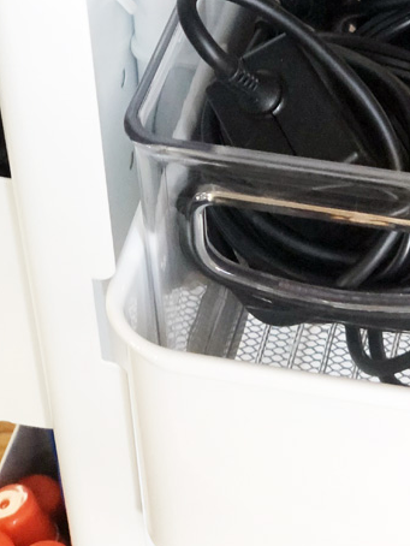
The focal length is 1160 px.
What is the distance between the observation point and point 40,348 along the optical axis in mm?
500

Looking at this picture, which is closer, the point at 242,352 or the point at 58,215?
the point at 58,215

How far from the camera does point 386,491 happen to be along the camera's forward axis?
429 millimetres

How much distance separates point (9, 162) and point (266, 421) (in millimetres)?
136

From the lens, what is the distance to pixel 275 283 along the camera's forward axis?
1.36 feet

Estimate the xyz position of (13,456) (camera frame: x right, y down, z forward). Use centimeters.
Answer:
(-12, 12, 75)

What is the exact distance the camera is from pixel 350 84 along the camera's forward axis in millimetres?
372

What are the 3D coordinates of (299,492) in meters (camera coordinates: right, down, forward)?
(0.04, 0.08, 0.44)

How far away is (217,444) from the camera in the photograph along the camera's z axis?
431 mm

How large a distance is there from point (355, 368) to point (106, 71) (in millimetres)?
156

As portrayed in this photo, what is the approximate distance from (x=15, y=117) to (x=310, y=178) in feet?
0.32

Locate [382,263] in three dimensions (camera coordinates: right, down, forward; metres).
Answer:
(0.06, 0.00, 0.39)

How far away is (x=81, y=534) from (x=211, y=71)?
0.25 metres

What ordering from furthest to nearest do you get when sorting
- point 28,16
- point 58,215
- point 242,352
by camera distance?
point 242,352, point 58,215, point 28,16

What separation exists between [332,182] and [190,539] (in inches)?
7.1

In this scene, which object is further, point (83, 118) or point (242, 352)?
point (242, 352)

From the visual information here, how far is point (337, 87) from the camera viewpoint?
39 centimetres

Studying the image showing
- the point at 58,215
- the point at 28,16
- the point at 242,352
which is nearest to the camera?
the point at 28,16

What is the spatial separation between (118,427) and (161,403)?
8 cm

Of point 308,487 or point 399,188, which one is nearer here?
point 399,188

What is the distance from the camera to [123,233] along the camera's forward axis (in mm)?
442

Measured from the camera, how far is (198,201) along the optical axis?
399mm

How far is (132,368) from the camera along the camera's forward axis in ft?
1.39
